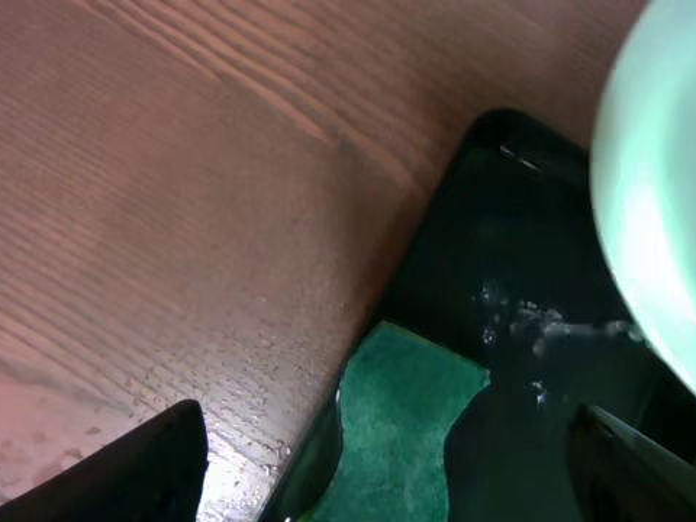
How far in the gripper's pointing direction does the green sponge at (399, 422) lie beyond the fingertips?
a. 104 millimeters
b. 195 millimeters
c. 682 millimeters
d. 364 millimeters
a

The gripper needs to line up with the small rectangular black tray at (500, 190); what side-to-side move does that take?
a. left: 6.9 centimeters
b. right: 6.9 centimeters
b

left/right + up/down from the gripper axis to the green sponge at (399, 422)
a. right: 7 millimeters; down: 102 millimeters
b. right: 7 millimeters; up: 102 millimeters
a

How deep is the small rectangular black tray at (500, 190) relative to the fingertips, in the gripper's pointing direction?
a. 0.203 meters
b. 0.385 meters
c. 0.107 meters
a

